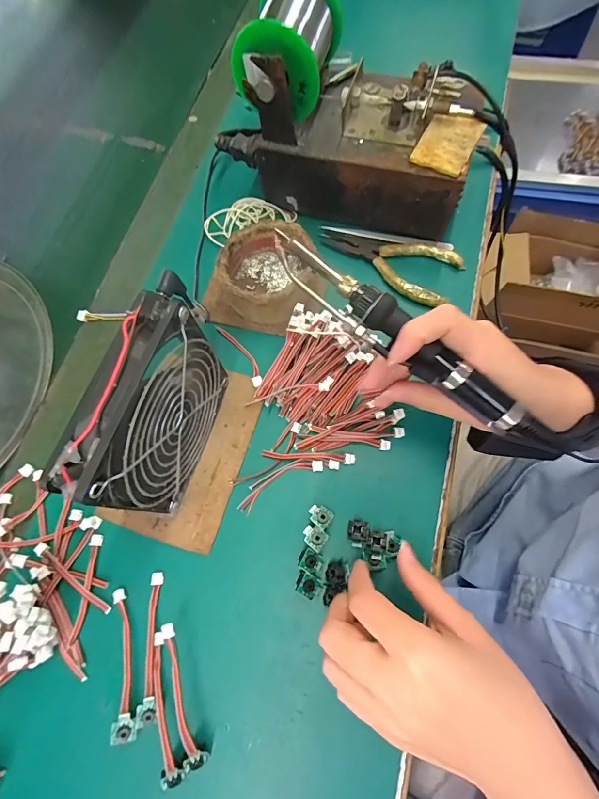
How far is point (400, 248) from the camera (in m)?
0.348
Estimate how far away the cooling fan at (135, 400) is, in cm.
25.3
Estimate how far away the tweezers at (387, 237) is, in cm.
35.8
